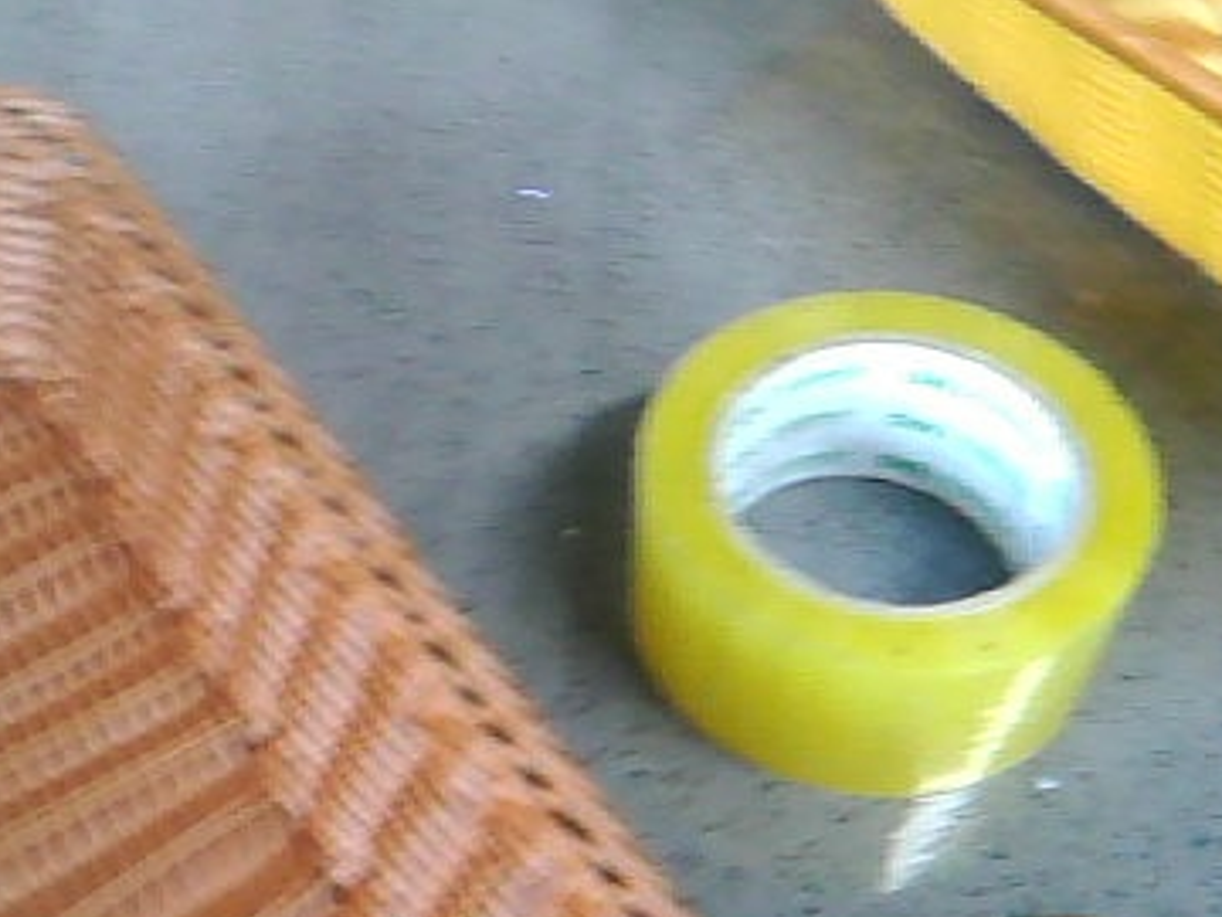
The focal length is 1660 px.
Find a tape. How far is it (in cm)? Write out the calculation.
Pixel: (941, 399)
Endpoints: (760, 761), (985, 311)
Span in pixels = √((985 - 760)² + (761 - 311)²) = 503 px
Real span ≈ 11.9 cm
Distance = focal length × real span / span in pixels = 1660 × 11.9 / 503 = 39.3 cm
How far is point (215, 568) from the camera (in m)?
0.37
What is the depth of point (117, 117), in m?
0.51
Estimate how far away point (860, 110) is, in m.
0.52
